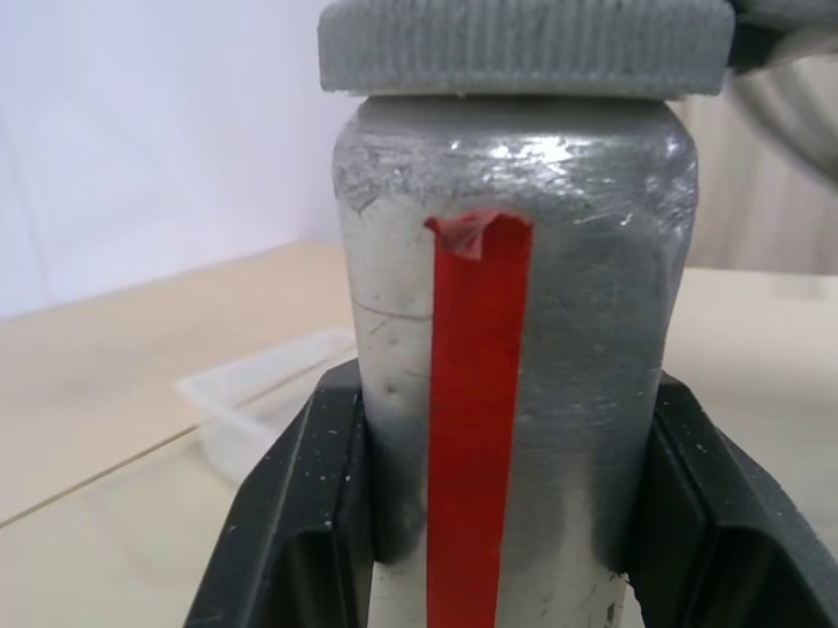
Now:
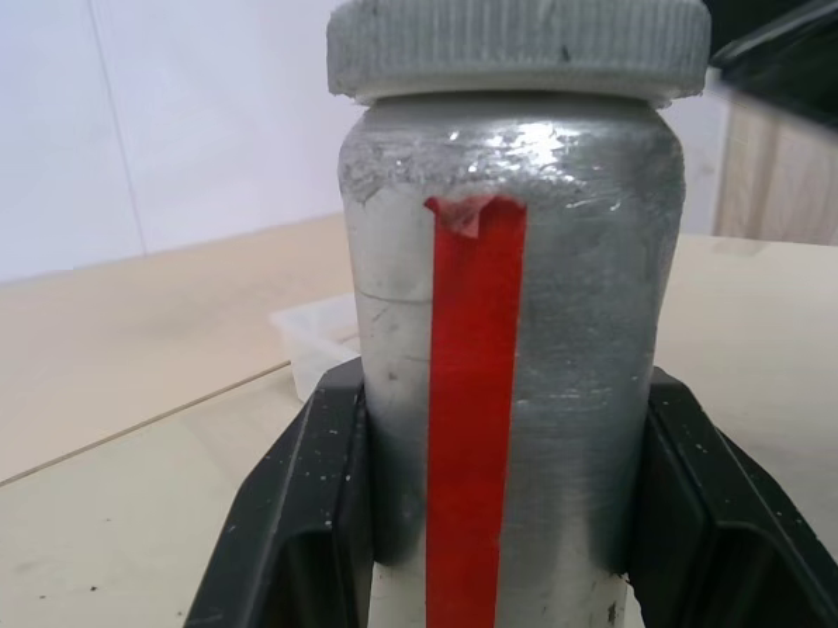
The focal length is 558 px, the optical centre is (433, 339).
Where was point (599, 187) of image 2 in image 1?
moved
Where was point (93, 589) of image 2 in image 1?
out of view
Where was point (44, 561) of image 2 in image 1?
out of view
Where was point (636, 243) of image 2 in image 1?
moved
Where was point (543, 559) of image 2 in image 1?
moved
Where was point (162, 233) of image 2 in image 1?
[67, 284]
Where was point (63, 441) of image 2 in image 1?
out of view
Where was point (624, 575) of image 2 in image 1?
on the gripper
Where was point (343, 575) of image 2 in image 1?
on the gripper
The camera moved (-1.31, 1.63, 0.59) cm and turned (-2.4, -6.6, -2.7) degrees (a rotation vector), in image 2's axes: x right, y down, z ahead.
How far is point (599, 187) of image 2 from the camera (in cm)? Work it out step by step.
Match in image 1: it moved, so can't triangulate
Depth ≈ 5.8 cm
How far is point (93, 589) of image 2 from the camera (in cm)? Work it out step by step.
Match in image 1: out of view, so can't triangulate
Depth ≈ 17.5 cm
